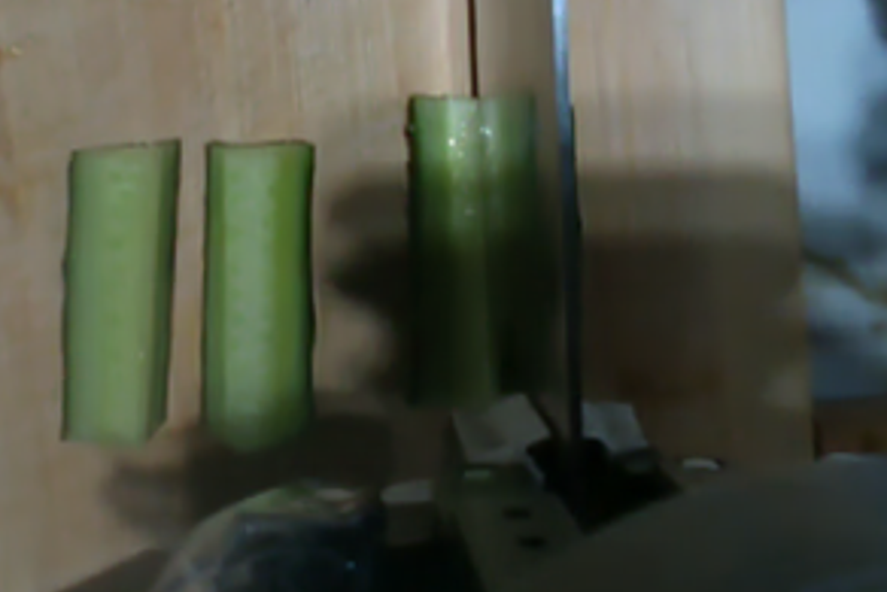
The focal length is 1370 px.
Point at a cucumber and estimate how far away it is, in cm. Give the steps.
Position in the image: (123, 180)
Opposite edges: (110, 445), (125, 148)
Apparent span = √((125 − 110)² + (445 − 148)²) = 297 px
Actual span ≈ 6.0 cm
Depth = focal length × actual span / apparent span = 1370 × 6.0 / 297 = 27.7 cm
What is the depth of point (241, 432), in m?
0.274
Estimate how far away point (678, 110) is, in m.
0.276
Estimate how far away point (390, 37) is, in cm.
27.6
